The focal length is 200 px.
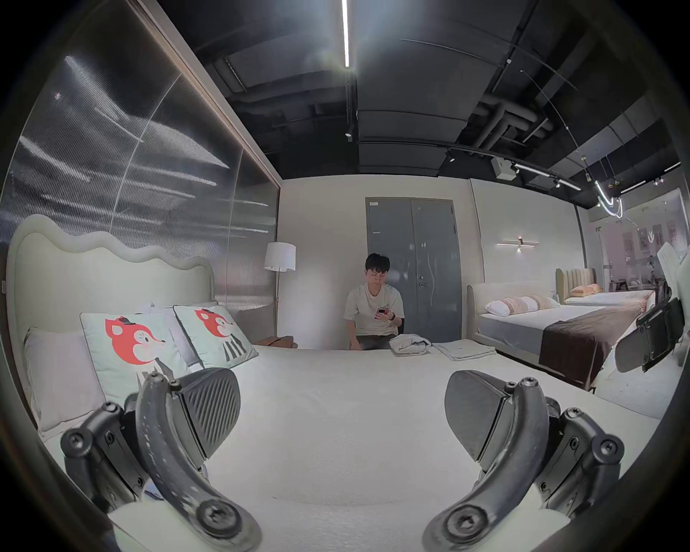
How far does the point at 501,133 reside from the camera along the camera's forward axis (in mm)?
2190

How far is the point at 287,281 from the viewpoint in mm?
2850

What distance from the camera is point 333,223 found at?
9.675 ft

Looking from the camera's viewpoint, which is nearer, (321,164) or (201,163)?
(201,163)

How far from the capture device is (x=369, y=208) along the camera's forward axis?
9.675 ft

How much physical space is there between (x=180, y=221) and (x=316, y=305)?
202.0 cm

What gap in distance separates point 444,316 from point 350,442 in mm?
2784

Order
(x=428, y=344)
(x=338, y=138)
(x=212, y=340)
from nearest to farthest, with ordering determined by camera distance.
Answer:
(x=212, y=340)
(x=428, y=344)
(x=338, y=138)

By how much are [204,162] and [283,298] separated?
79.73 inches

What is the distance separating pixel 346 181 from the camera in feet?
9.861

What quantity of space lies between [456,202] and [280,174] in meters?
2.976

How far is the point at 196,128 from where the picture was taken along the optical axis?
1.088 m

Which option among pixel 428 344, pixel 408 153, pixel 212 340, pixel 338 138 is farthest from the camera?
pixel 338 138

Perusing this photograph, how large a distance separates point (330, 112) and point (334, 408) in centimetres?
358.3

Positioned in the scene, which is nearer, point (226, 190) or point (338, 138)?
point (226, 190)

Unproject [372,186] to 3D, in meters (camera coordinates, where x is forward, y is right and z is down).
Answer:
(2.978, 0.423, -1.392)

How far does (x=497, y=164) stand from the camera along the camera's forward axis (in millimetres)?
2741

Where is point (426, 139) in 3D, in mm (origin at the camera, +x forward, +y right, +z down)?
(2106, 1029, -1732)

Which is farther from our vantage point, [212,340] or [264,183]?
[264,183]

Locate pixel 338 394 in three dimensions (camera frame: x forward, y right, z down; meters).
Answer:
(0.680, -0.026, 0.444)

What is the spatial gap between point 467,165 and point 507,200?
3.262 ft

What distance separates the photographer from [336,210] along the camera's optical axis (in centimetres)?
296.8

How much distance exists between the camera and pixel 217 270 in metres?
1.589
